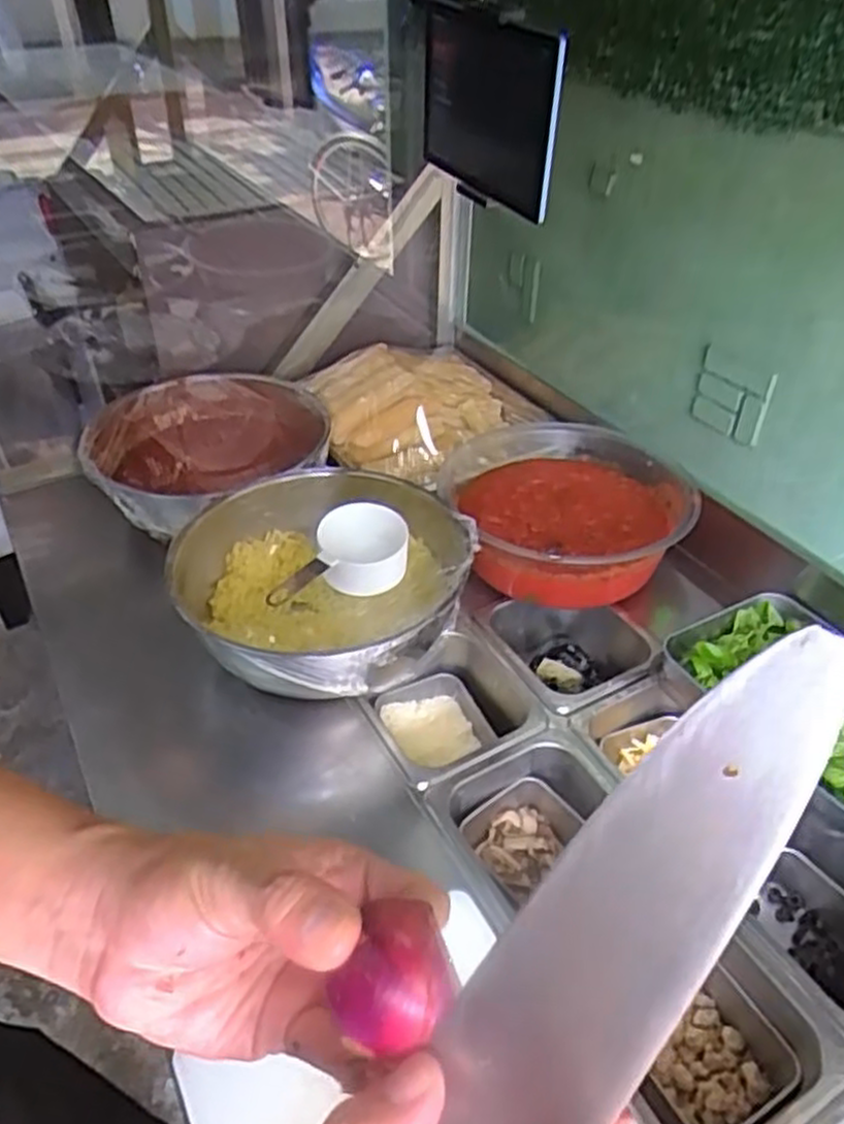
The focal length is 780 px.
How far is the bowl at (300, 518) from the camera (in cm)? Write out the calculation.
Opposite edges: (165, 580), (467, 580)
Actual span ~ 32.3 cm
Span in pixels = 467 - 165 = 302 px
Distance = focal length * actual span / span in pixels = 780 * 32.3 / 302 = 83.4 cm
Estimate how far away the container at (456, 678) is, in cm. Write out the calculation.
Opposite edges: (395, 762), (510, 667)
Actual span ~ 15.8 cm
Span in pixels = sqrt((510 - 395)**2 + (762 - 667)**2) = 149 px
Distance = focal length * actual span / span in pixels = 780 * 15.8 / 149 = 82.7 cm
